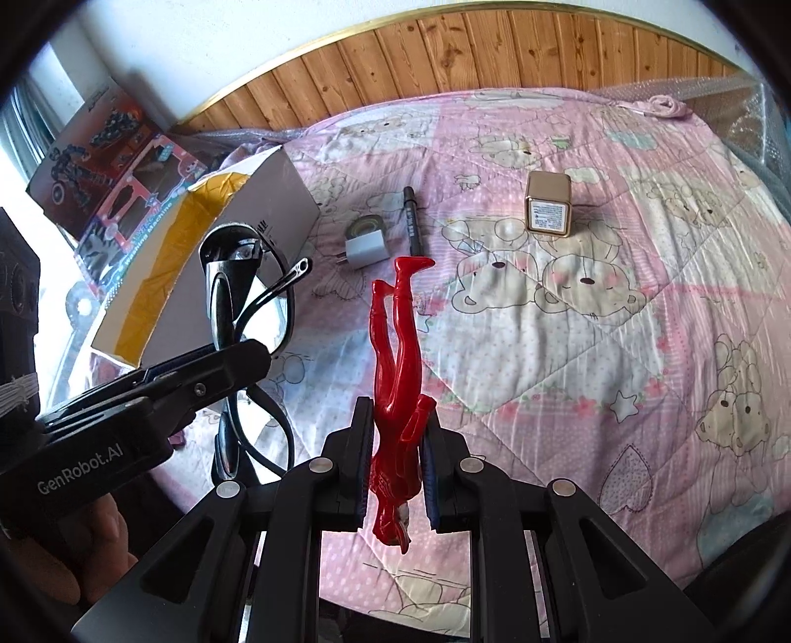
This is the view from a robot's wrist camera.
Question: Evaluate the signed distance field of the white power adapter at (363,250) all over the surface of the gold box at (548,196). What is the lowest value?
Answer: 14.4 centimetres.

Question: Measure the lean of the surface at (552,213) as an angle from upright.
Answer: 0 deg.

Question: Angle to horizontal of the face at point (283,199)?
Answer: 89 deg.

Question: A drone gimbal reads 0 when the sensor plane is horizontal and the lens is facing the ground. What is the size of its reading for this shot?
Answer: 36 deg.

